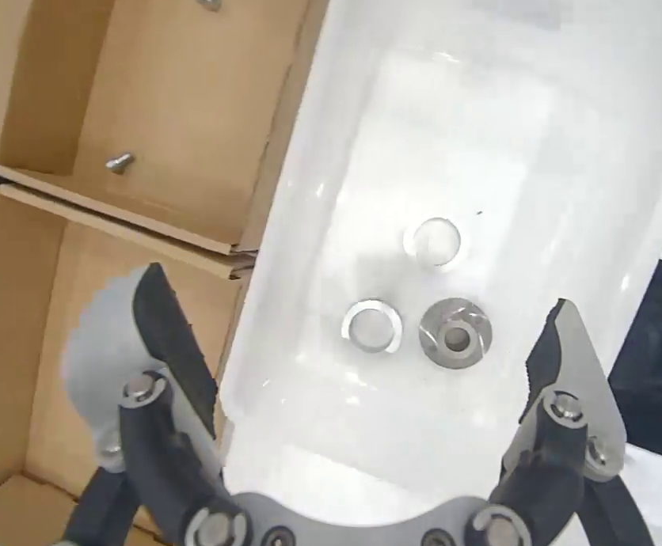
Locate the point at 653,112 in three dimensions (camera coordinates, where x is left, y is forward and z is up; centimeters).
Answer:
(-23.8, 25.5, 11.9)

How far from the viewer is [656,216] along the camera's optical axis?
0.183 m

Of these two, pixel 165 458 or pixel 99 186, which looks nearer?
pixel 165 458

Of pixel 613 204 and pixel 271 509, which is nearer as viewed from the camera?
pixel 271 509

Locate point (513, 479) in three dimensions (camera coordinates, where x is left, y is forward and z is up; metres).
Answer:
(-0.036, 0.070, -0.041)

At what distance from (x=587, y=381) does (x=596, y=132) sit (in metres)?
0.259

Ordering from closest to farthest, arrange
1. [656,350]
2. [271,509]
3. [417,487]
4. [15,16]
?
[271,509] → [417,487] → [15,16] → [656,350]

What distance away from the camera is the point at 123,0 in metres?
0.333

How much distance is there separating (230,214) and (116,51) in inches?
7.07

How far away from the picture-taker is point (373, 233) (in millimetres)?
304

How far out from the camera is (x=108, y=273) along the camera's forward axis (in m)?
0.356

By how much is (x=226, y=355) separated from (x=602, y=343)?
275mm

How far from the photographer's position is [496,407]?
29.3 cm

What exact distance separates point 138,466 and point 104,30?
1.313 feet

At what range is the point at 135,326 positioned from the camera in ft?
0.279

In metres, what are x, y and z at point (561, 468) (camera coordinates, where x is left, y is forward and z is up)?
(-0.045, 0.069, -0.038)

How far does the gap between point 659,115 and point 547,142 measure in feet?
0.273

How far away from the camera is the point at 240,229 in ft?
1.068

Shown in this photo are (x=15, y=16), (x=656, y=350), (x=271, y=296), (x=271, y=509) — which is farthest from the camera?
(x=656, y=350)

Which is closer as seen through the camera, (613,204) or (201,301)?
(613,204)

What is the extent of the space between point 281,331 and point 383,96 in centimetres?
20.3

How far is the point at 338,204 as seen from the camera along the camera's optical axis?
0.308 metres

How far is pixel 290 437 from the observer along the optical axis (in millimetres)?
222
